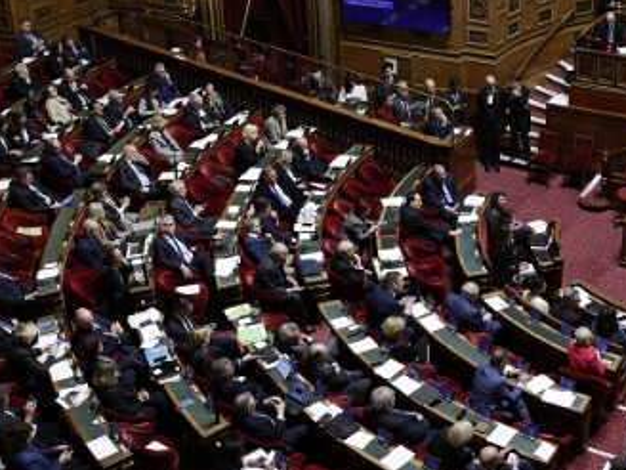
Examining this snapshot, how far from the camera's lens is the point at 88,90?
18.3m

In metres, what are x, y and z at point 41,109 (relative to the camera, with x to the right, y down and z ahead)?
(-4.38, -2.03, 17.09)

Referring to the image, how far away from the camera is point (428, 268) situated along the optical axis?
526 inches

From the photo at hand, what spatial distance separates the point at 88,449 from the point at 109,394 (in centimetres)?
69

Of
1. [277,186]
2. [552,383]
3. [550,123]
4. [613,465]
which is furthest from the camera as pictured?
[550,123]

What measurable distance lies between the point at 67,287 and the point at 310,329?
291 cm

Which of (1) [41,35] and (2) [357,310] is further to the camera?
(1) [41,35]

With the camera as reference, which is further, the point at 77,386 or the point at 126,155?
the point at 126,155

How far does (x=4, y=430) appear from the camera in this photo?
31.6 ft

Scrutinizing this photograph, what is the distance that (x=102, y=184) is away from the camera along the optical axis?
1403 centimetres

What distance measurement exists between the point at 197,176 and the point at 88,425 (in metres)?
5.85

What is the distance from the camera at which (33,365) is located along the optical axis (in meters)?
10.7

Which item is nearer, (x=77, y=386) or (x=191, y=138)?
(x=77, y=386)

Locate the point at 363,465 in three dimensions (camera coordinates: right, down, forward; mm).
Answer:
(480, 2123, 9882)

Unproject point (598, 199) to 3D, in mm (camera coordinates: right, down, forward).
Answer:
(4642, -570, 16764)

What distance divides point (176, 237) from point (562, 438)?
535 centimetres

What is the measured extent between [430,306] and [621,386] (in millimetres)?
2340

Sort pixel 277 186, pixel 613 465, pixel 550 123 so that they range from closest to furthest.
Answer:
pixel 613 465 → pixel 277 186 → pixel 550 123

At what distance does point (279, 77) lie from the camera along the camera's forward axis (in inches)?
726

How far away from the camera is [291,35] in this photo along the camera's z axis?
2019 cm

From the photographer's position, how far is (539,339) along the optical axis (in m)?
11.6

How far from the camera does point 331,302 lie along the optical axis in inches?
487

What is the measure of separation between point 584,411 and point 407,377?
184 cm
